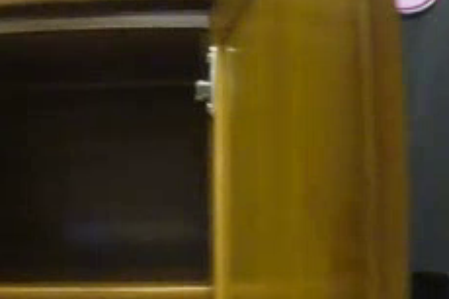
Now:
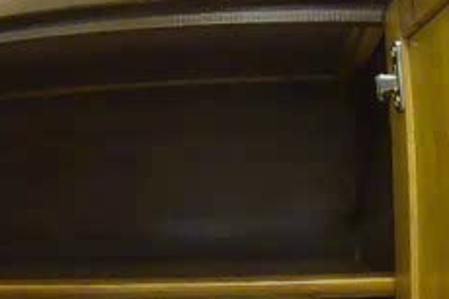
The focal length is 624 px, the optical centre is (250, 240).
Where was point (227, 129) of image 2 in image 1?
[89, 134]
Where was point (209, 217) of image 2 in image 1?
[69, 221]
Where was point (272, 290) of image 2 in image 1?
[86, 295]
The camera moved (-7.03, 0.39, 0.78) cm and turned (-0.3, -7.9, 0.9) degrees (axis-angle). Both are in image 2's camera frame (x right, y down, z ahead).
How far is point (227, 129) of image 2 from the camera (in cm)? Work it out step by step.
In image 1: (89, 134)
Lens distortion: too large to triangulate
Estimated depth ≈ 77.7 cm
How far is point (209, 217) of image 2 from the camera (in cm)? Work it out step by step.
In image 1: (69, 221)
Lens distortion: too large to triangulate
Estimated depth ≈ 78.1 cm
